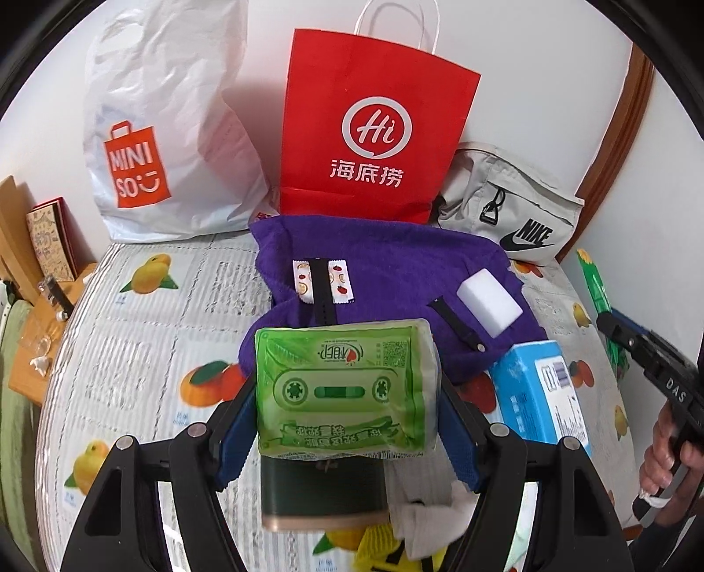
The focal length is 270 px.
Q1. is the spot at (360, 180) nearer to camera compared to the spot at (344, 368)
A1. No

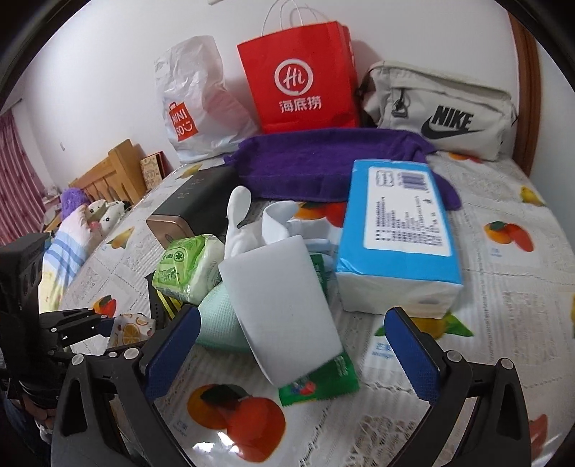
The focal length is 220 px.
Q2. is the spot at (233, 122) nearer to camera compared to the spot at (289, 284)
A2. No

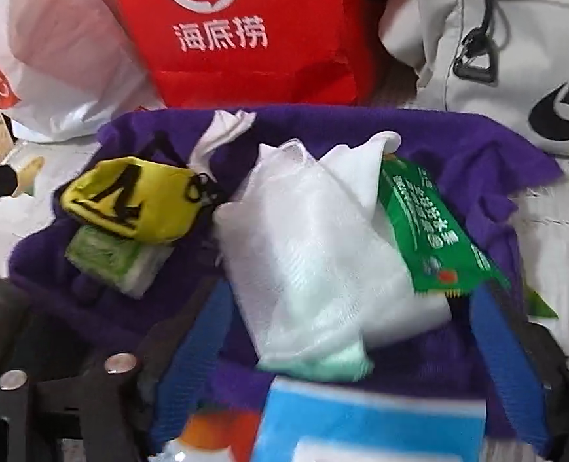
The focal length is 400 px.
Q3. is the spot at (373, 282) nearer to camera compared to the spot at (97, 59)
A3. Yes

